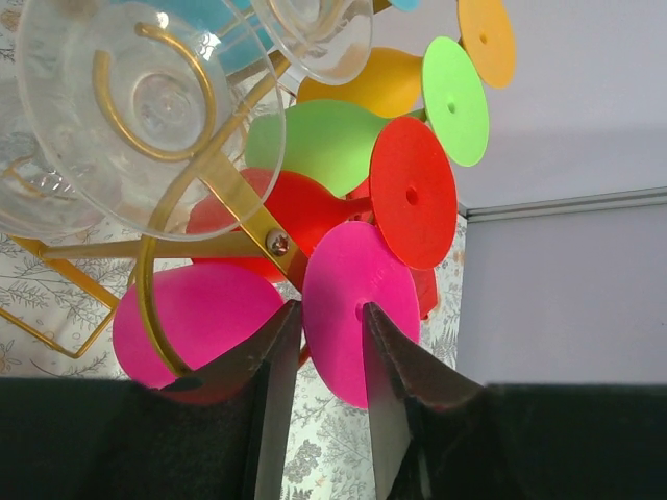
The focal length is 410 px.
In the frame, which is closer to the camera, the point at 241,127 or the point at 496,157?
the point at 241,127

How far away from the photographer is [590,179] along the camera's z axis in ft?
2.646

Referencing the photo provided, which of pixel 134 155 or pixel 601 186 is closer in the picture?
pixel 134 155

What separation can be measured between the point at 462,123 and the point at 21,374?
40.8 centimetres

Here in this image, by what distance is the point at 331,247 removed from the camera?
15.1cm

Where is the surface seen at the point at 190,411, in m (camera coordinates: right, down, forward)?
(-0.016, 0.017, 0.044)

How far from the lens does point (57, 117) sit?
81 millimetres

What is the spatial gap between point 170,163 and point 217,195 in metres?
0.016

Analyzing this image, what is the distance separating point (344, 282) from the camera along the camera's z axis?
0.154 metres

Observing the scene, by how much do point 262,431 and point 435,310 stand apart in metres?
0.849

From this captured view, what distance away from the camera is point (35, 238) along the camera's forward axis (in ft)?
0.584

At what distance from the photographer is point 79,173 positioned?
8.4cm

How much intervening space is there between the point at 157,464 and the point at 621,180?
37.87 inches

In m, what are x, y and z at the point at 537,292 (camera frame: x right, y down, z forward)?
(0.462, 0.084, 0.924)

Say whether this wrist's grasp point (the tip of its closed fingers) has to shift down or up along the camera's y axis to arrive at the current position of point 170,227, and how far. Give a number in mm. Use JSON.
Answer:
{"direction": "up", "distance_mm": 26}

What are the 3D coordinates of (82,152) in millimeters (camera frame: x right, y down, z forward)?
(-54, -22, 85)

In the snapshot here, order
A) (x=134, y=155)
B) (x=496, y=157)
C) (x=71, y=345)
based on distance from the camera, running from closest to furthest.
(x=134, y=155)
(x=71, y=345)
(x=496, y=157)

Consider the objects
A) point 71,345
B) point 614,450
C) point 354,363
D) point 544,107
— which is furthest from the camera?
point 544,107

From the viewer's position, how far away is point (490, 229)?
1.037 meters

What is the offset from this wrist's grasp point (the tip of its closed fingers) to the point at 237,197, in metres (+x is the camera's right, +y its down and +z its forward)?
(-0.026, -0.036, -0.028)

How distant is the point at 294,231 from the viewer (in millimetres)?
235

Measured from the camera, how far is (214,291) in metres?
0.210

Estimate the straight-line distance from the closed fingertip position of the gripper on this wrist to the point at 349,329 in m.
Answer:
0.014

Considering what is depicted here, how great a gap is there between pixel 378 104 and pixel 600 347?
0.767 meters

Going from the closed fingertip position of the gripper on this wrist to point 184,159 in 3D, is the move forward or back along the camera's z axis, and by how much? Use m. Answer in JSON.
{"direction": "back", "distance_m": 0.041}

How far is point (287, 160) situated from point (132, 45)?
0.640 feet
